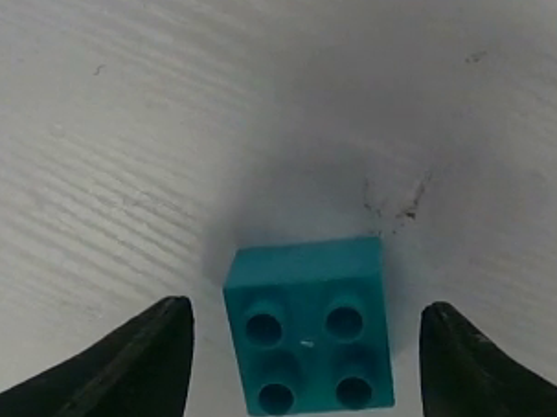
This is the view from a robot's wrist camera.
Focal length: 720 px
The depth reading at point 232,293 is 5.6 inches.
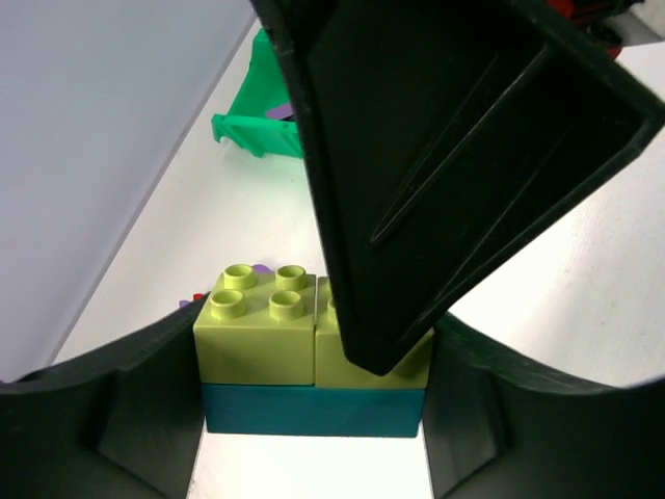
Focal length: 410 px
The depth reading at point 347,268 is 3.5 inches.
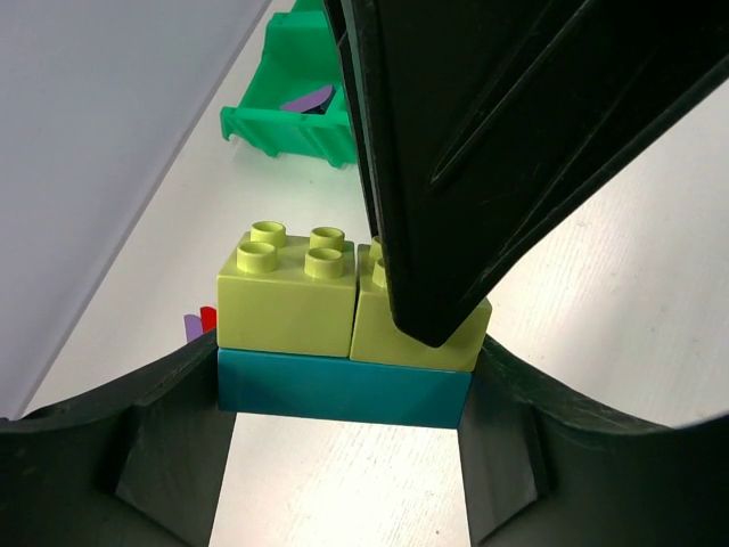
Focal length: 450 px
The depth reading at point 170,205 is 21.4 inches.
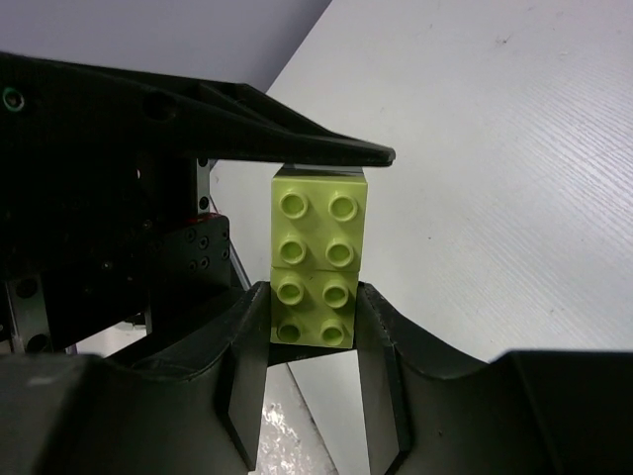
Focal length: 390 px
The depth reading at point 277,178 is 4.9 inches.
